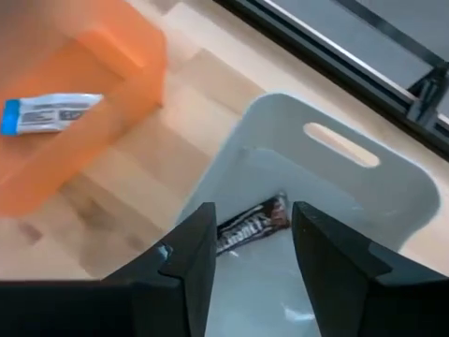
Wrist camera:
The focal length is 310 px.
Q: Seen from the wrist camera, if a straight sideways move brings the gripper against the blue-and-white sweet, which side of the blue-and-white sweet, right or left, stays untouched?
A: Left.
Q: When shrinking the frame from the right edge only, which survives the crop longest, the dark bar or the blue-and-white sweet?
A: The blue-and-white sweet.
